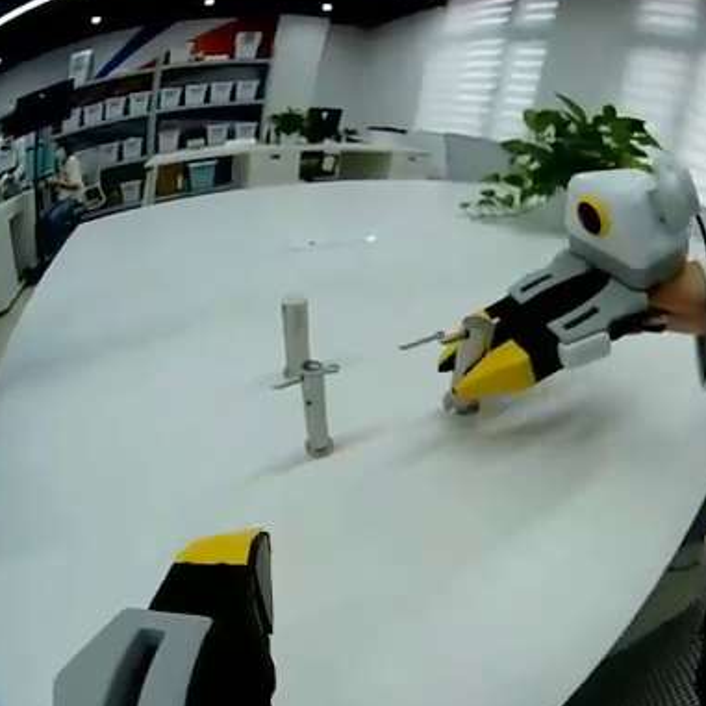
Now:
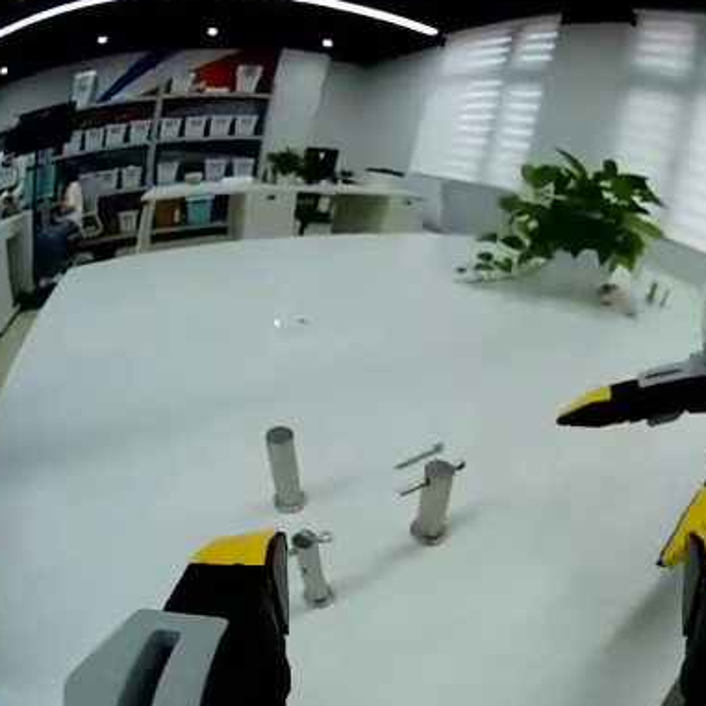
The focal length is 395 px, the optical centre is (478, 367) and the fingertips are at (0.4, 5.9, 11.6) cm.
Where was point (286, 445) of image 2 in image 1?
[299, 312]
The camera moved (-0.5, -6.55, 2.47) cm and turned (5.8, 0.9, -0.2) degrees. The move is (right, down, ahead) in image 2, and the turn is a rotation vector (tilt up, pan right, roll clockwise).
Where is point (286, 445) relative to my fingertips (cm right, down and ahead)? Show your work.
Same point in image 1: (299, 312)
Lens distortion: too large to triangulate
Depth by eye ≈ 22.7 cm
Right of the camera ≈ -12.3 cm
Down from the camera ≈ 5.0 cm
Offset = (right, down, depth) - fingertips = (-12.3, 5.0, 22.7) - (0.4, 5.9, 11.6) = (-12.7, -0.9, 11.1) cm
Would the fingertips close on that exact spot? no
